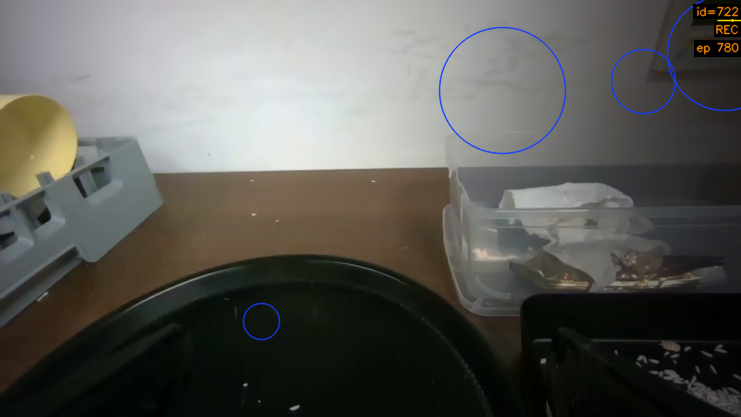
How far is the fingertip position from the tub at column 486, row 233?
About 215 millimetres
